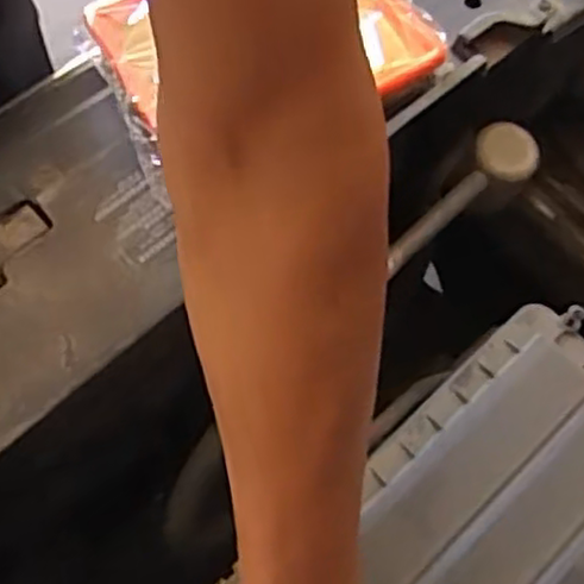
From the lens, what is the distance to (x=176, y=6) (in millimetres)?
261

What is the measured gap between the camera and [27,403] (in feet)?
1.694

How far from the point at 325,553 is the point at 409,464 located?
0.132 m

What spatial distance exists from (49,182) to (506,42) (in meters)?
0.344

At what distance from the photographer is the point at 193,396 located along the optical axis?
2.636 ft

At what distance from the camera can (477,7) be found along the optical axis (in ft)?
2.060

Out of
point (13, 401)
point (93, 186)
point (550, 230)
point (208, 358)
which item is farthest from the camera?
point (550, 230)

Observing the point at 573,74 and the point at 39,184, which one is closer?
the point at 39,184

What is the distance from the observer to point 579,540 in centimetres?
44.1

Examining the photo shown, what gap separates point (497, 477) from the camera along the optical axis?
0.466 m

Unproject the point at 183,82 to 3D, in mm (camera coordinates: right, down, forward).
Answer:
(-37, -71, 280)

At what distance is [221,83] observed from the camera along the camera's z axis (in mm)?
272

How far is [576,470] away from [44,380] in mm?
319

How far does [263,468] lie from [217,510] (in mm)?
293

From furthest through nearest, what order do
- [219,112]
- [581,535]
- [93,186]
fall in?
[93,186], [581,535], [219,112]

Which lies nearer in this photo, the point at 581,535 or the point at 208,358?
the point at 208,358

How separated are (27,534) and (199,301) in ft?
1.900

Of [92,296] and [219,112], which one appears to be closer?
[219,112]

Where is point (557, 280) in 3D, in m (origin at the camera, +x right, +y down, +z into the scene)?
(0.259, -0.012, 0.802)

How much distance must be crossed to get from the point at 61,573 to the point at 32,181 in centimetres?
41.4

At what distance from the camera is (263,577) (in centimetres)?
36.2

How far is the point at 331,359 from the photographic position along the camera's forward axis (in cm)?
32.6

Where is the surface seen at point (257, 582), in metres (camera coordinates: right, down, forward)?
(-0.014, 0.123, 0.365)
